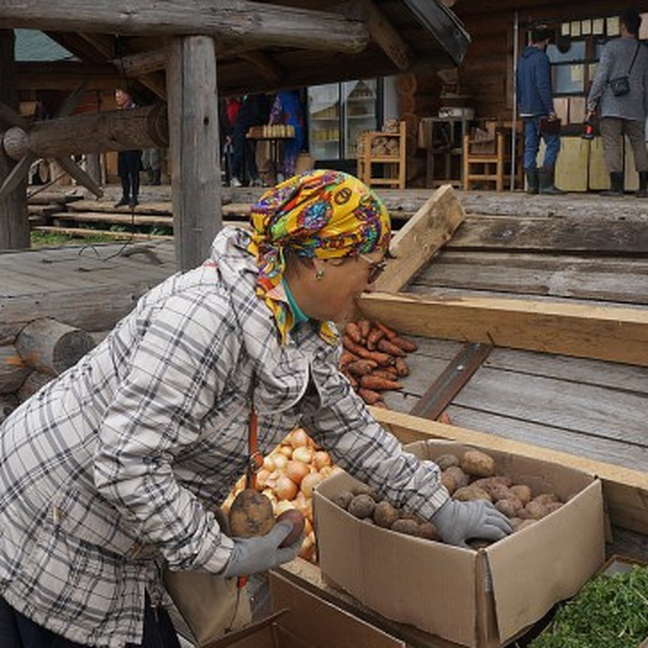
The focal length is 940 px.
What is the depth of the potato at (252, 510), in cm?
232.2
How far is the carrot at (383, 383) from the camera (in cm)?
436.3
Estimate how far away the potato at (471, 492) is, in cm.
296.1
